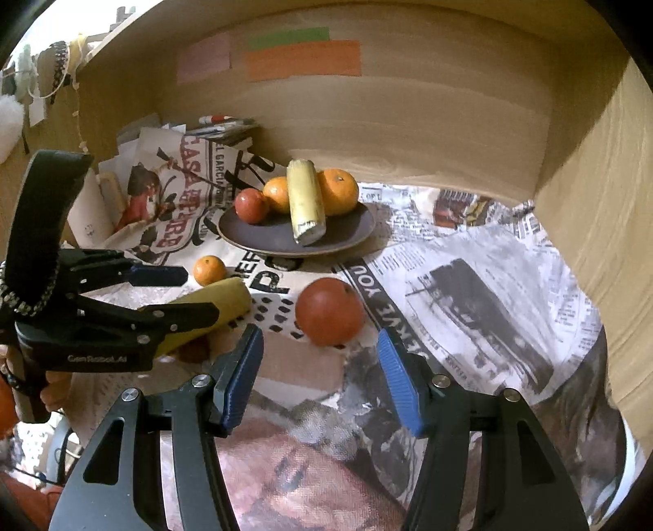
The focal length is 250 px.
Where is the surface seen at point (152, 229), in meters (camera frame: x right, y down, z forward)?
(-0.263, -0.065, 0.331)

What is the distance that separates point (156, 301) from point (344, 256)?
0.679ft

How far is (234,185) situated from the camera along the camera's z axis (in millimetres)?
374

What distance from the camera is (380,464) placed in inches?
4.28

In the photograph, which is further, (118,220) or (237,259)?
(118,220)

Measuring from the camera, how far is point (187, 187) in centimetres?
36.6

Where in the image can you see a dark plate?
[347, 237]

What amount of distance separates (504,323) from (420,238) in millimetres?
157

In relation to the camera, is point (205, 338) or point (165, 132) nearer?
point (205, 338)

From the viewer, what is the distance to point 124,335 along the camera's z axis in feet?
0.306

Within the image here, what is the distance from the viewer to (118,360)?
0.087 metres

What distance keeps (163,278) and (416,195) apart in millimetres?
374

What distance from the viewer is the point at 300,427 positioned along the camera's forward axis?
13.4 centimetres

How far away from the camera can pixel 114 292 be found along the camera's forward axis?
218mm

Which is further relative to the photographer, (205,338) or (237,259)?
(237,259)

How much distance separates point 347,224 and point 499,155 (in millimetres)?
277

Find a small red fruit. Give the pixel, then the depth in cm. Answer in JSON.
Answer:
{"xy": [251, 205], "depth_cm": 29.1}

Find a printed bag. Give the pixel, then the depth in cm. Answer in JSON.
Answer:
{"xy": [172, 196], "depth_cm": 37.0}

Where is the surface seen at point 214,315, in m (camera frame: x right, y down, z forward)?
(-0.073, 0.032, 0.165)

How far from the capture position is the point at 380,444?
0.392 feet
